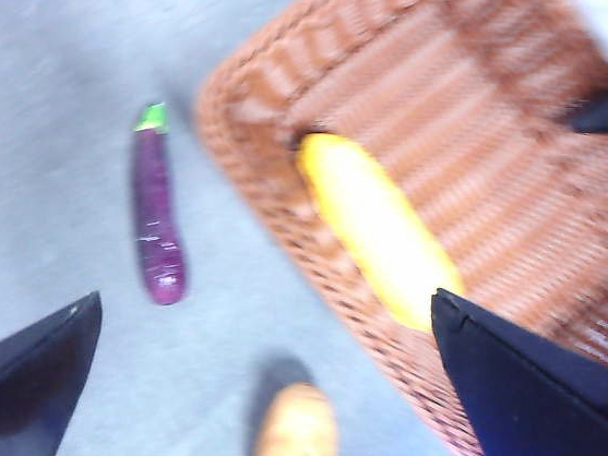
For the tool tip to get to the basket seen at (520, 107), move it 19 centimeters right, 1 centimeter up and 26 centimeters forward.
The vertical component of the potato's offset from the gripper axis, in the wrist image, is 21 centimeters down.
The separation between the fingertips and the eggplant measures 27 centimeters.
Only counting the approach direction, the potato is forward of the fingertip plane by 16 centimeters.
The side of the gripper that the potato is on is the right.
